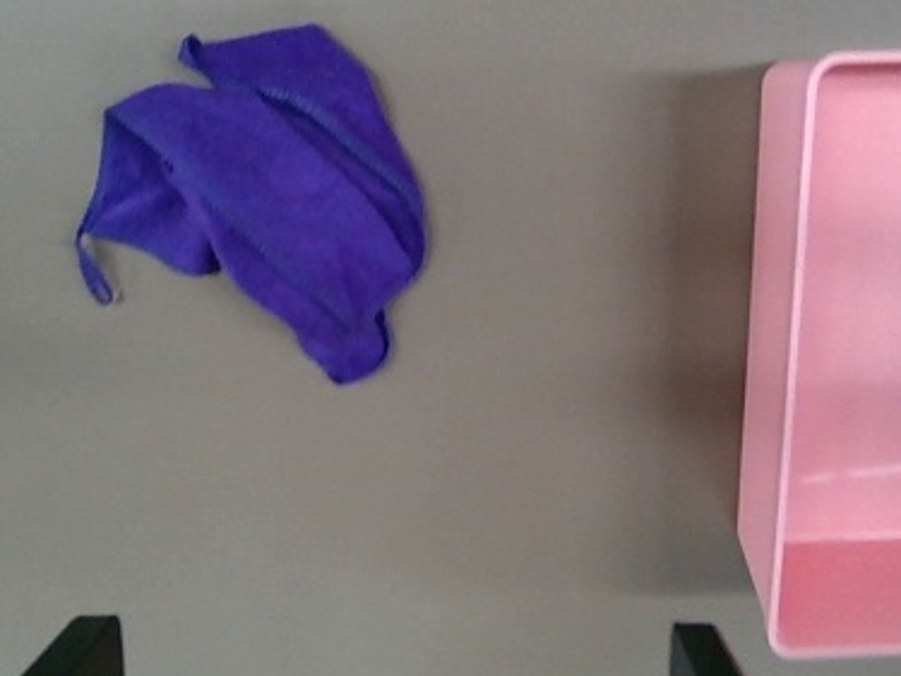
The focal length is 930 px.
> Tell me how far the end effector's fingertips are from the wrinkled deep purple cloth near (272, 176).
~368mm
